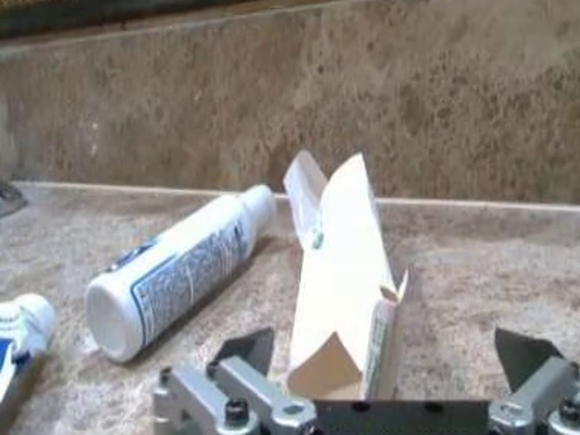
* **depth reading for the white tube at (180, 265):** 0.302 m
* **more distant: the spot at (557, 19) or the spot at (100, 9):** the spot at (100, 9)
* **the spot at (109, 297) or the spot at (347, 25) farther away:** the spot at (347, 25)
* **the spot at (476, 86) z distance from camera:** 0.343 m
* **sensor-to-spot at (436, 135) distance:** 0.368 m
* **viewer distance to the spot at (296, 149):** 0.437 m
